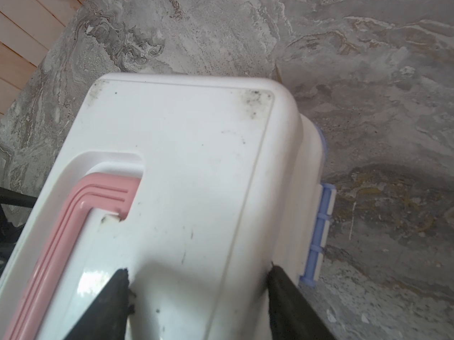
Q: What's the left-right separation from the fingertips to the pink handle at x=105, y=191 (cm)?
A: 4.4 centimetres left to line up with the pink handle at x=105, y=191.
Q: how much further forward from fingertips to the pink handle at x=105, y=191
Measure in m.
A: About 0.041 metres.
